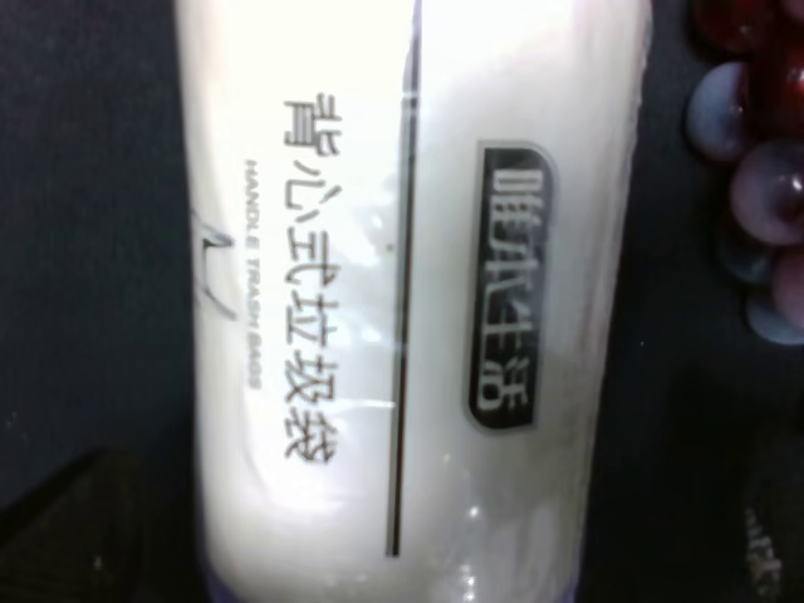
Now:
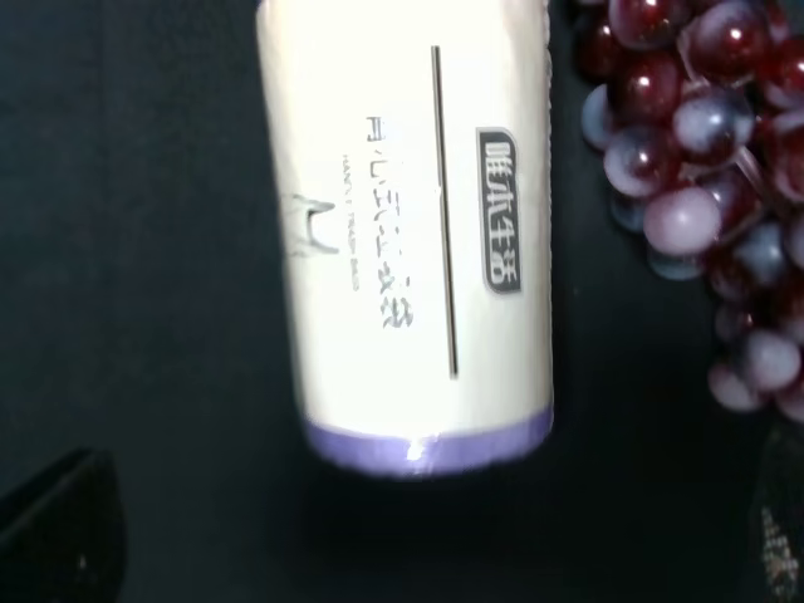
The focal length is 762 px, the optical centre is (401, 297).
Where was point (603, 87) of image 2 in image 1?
[737, 67]
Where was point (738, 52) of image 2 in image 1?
out of view
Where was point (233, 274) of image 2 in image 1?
[165, 291]
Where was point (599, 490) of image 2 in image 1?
[633, 591]
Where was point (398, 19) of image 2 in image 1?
out of view
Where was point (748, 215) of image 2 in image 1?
out of view
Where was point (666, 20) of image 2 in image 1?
out of view
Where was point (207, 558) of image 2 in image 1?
out of view
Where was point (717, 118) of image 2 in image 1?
out of view
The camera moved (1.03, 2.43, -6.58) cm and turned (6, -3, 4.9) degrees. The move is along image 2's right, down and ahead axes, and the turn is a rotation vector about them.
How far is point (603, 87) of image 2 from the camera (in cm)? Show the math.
Same point in image 1: (737, 67)
Lens distortion: small
Corrected for the turn = (737, 67) rotated by (-6, 3, -4.9) degrees = (758, 118)
Disparity in x = 758 − 603 = 155 px
Pixels from centre = 758 − 401 = 357 px
Depth = (focal length × move right − pixels from centre × move ahead) / disparity = (762 × 1.03 − 357 × (-6.58)) / 155 = (784.86 − (-2349.06)) / 155 = 3133.92 / 155 = 20.2 cm
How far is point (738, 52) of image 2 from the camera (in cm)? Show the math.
Same point in image 1: out of view, so can't triangulate
Depth ≈ 18.8 cm
